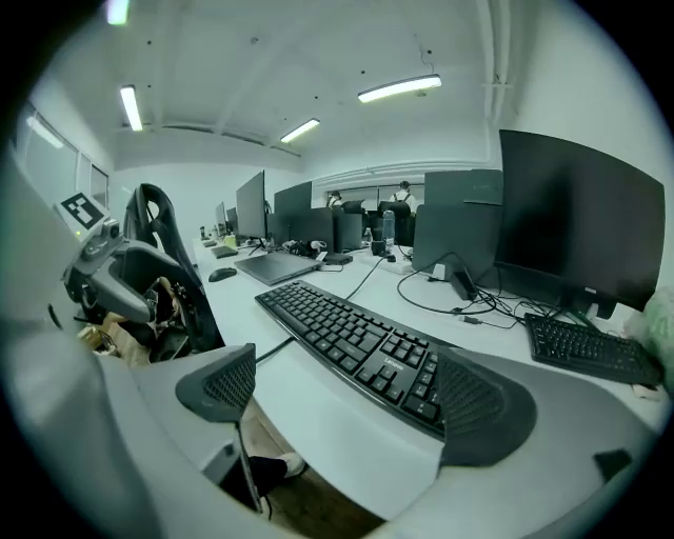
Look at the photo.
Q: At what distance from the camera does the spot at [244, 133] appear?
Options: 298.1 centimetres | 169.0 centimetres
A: 298.1 centimetres
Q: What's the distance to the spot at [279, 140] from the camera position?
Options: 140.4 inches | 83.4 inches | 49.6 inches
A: 140.4 inches
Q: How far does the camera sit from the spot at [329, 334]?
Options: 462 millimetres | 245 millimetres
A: 245 millimetres
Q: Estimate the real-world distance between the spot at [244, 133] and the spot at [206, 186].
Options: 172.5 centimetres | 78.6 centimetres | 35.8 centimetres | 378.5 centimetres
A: 172.5 centimetres
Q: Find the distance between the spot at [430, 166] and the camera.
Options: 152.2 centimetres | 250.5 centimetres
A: 250.5 centimetres
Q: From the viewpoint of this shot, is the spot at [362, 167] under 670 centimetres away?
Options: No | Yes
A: Yes
